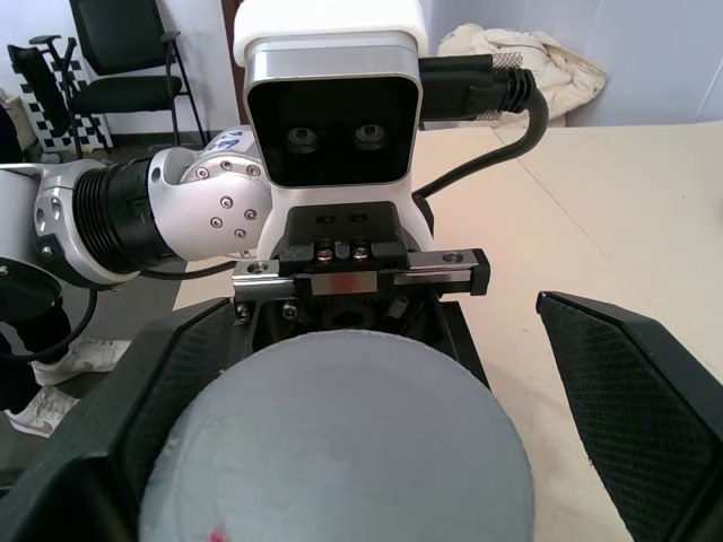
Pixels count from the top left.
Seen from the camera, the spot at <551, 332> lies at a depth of 9.8 centimeters.
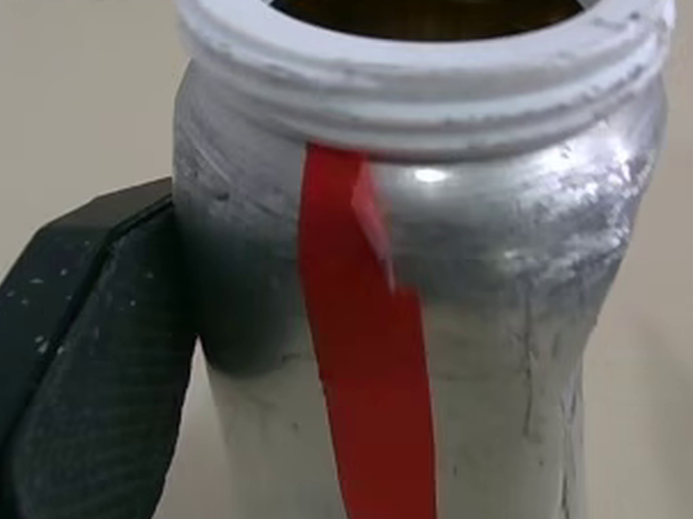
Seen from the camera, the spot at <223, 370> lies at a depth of 8.8 centimeters.
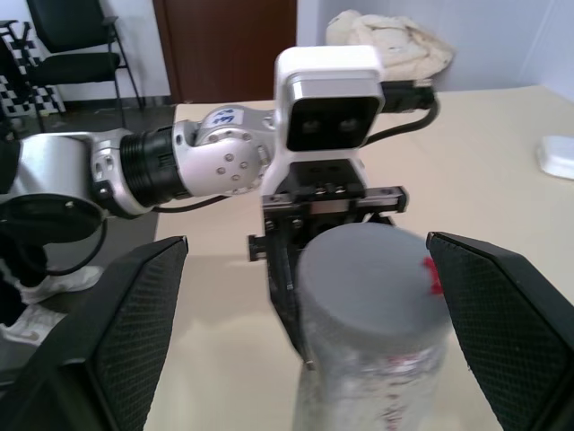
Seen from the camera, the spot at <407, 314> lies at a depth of 9.7 centimeters.
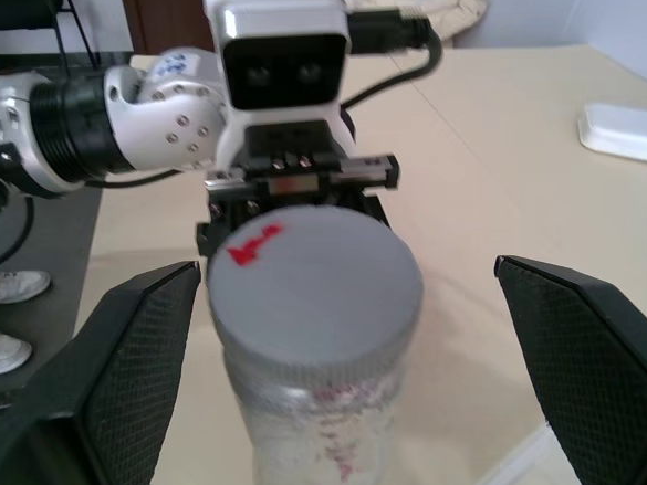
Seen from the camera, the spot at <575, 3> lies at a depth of 79.2 centimeters.
